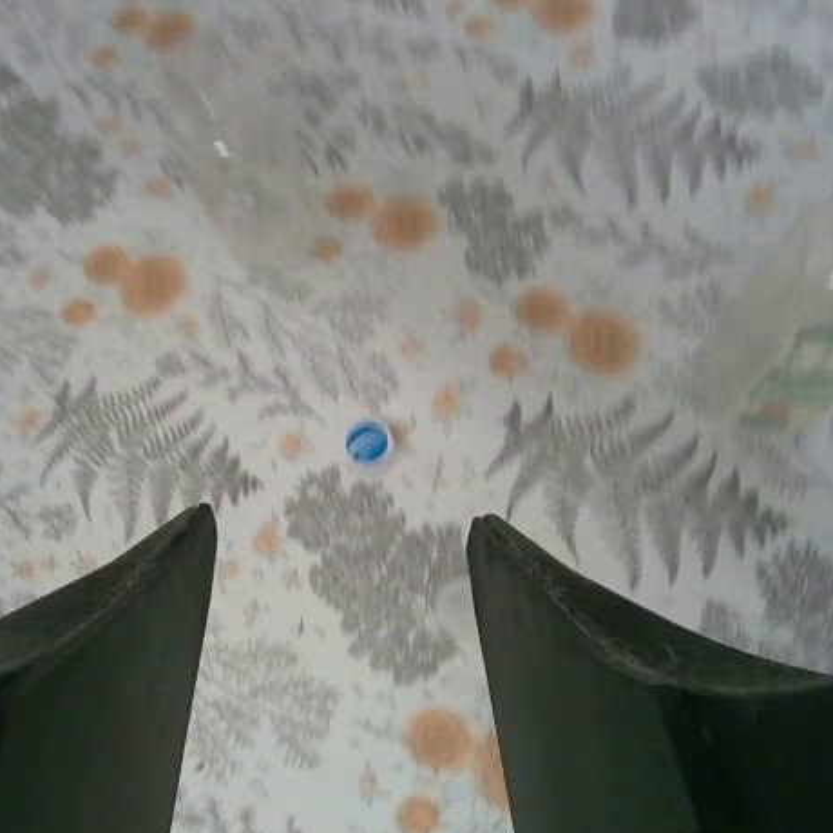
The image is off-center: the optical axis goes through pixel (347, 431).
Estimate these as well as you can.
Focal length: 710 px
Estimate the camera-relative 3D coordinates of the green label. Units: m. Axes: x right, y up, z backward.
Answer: (0.190, 0.035, -0.288)
